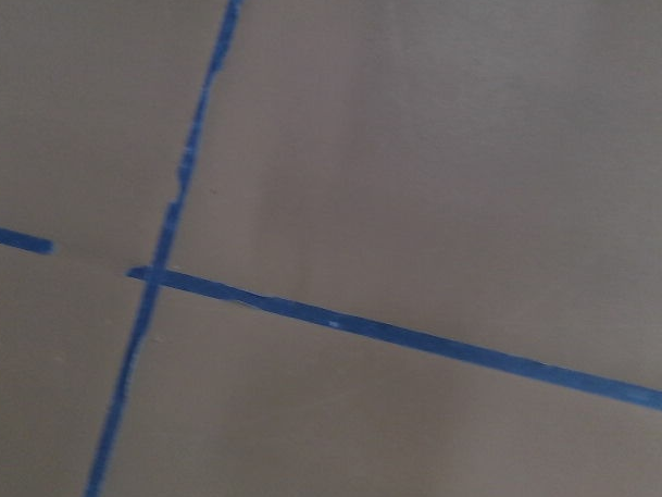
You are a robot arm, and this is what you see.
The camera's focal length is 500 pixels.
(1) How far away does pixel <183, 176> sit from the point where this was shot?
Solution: roughly 0.311 meters
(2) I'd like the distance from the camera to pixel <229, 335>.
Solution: roughly 0.298 meters
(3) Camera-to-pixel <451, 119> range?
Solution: roughly 0.292 meters
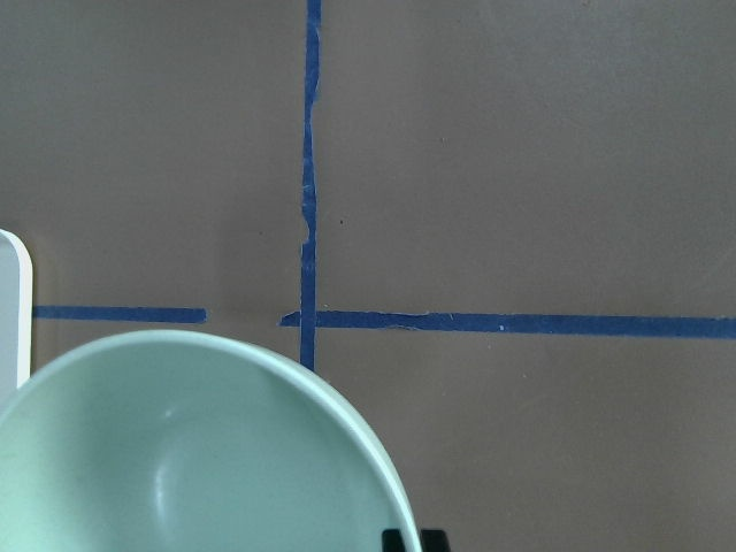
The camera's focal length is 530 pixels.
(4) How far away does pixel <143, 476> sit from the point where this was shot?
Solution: roughly 0.190 meters
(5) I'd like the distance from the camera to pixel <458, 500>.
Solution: roughly 0.288 meters
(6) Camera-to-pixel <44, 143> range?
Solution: roughly 0.398 meters
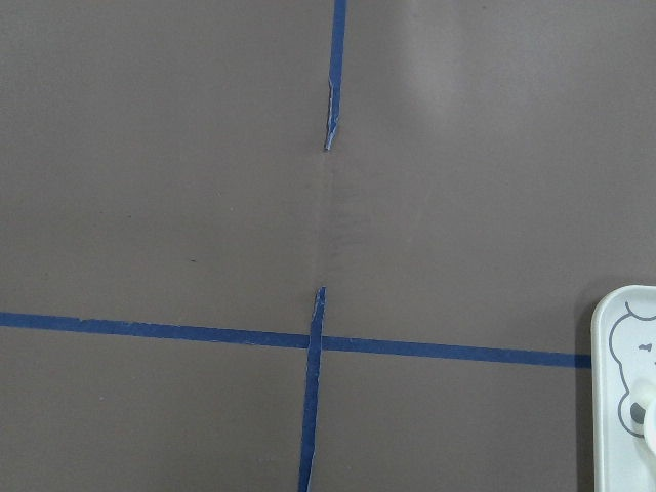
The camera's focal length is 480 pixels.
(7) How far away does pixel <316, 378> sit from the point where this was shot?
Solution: roughly 0.342 meters
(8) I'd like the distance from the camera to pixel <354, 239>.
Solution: roughly 0.360 meters
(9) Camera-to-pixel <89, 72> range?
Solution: roughly 0.370 meters
